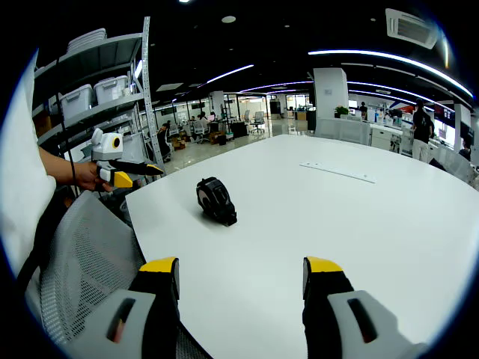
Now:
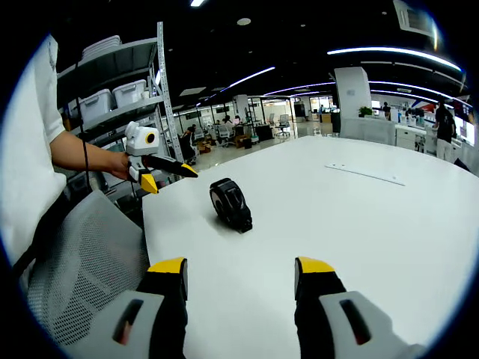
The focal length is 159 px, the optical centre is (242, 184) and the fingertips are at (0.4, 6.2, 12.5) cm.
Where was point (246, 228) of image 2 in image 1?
[232, 222]
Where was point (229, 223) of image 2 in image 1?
[216, 217]
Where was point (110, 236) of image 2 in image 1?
[102, 237]
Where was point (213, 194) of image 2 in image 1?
[200, 191]
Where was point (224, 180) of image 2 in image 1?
[210, 179]
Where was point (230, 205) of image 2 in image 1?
[217, 201]
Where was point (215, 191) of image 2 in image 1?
[202, 189]
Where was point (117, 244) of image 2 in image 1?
[111, 244]
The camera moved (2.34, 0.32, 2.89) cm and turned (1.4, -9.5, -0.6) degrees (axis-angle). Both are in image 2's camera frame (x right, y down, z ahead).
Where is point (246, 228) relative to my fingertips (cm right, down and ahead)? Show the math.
In image 1: (232, 222)
Lens distortion: small
Corrected for the turn = (232, 222) rotated by (-1.4, 9.5, 0.6) degrees = (258, 226)
Parallax in x = 258 - 246 = 12 px
Pixels from centre = 258 - 242 = 16 px
Depth = (focal length * move right - pixels from centre * move ahead) / parallax = (159 * 2.34 - 16 * 2.89) / 12 = (372.06 - 46.24) / 12 = 325.82 / 12 = 27.2 cm
Right of the camera: about 0.8 cm
Down from the camera: about 7.7 cm
From the fingertips = (right, down, depth) - fingertips = (0.8, 7.7, 27.2) - (0.4, 6.2, 12.5) = (0.4, 1.5, 14.7) cm
Between the fingers? no
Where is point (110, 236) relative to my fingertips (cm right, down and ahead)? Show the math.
In image 1: (102, 237)
Lens distortion: large, but it mostly cancels out here
Corrected for the turn = (102, 237) rotated by (-1.4, 9.5, 0.6) degrees = (142, 234)
Parallax in x = 142 - 110 = 32 px
Pixels from centre = 142 - 242 = -100 px
Depth = (focal length * move right - pixels from centre * move ahead) / parallax = (159 * 2.34 - (-100) * 2.89) / 32 = (372.06 - (-289)) / 32 = 661.06 / 32 = 20.7 cm
Right of the camera: about -24.5 cm
Down from the camera: about 9.7 cm
From the fingertips = (right, down, depth) - fingertips = (-24.5, 9.7, 20.7) - (0.4, 6.2, 12.5) = (-24.9, 3.5, 8.2) cm
Between the fingers? no
